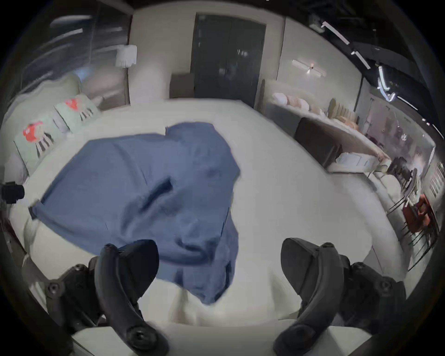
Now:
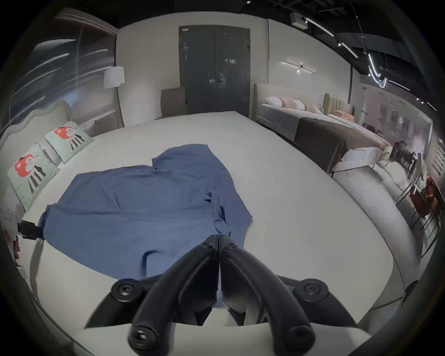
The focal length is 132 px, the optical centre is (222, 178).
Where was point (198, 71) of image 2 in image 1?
[210, 61]
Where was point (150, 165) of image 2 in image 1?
[163, 133]
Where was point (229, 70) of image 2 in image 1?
[240, 62]
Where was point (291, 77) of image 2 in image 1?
[300, 78]
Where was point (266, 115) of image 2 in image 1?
[270, 110]
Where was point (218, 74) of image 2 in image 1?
[229, 65]
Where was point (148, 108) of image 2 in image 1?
[156, 90]
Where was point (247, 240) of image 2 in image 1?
[237, 183]
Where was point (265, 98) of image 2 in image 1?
[272, 94]
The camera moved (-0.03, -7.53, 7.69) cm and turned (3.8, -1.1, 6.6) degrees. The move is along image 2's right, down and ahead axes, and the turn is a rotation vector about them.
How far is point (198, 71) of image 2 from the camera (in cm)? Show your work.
In image 1: (210, 61)
Lens distortion: too large to triangulate
Depth ≈ 202.6 cm
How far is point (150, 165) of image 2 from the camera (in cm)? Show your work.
In image 1: (163, 133)
Lens distortion: too large to triangulate
Depth ≈ 38.7 cm
